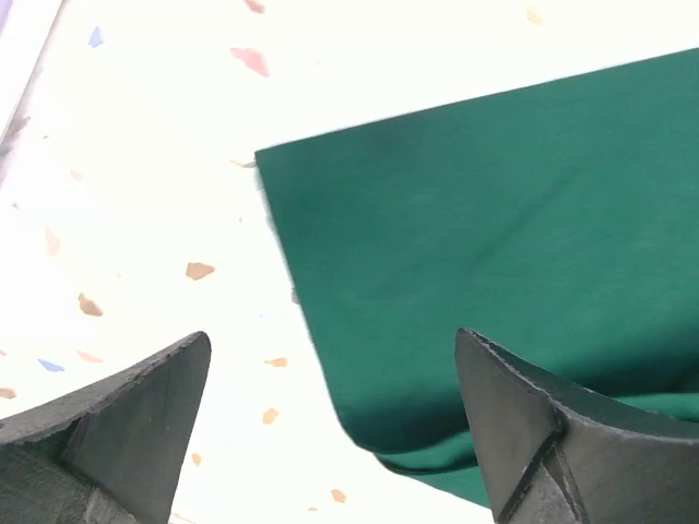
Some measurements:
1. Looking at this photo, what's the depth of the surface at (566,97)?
18.6 cm
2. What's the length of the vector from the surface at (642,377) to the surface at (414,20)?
24.7 cm
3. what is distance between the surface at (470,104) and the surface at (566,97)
4.2 cm
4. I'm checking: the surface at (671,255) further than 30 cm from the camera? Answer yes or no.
No
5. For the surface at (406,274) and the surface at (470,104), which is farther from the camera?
The surface at (406,274)
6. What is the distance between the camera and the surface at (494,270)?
22.7 cm
